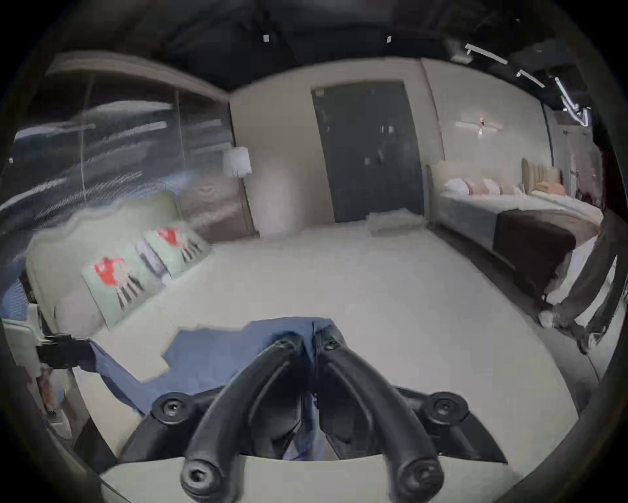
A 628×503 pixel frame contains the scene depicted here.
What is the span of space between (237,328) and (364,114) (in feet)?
9.684

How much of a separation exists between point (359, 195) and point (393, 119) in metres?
1.328

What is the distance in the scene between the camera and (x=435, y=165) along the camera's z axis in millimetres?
2100

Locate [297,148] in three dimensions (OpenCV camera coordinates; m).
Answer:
(-0.249, -1.559, 2.506)

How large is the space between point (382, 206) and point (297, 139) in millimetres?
1641

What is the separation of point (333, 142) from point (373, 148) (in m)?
0.580

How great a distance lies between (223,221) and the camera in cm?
223.8

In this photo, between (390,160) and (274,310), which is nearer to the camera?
(274,310)

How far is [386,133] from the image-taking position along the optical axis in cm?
222.1

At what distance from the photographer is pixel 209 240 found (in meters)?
1.951

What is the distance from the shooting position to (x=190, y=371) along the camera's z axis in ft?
0.924

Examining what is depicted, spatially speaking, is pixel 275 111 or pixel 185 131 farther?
pixel 275 111

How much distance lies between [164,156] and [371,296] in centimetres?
215.0

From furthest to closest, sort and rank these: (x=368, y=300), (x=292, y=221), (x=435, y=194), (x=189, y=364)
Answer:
(x=292, y=221), (x=435, y=194), (x=368, y=300), (x=189, y=364)

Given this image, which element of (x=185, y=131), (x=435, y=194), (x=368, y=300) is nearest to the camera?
(x=368, y=300)

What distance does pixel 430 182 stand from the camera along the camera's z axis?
227.2 cm

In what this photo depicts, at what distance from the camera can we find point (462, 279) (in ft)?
1.482

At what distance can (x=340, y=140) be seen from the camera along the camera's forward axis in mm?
2378

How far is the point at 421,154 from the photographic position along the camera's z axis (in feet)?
7.310

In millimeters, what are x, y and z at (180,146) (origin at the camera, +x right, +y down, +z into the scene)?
(-1493, -1176, 1495)

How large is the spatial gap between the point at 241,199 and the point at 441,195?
2.958m

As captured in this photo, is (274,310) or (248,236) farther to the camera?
(248,236)

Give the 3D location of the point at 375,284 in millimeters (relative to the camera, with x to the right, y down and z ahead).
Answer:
(186, 98, 543)
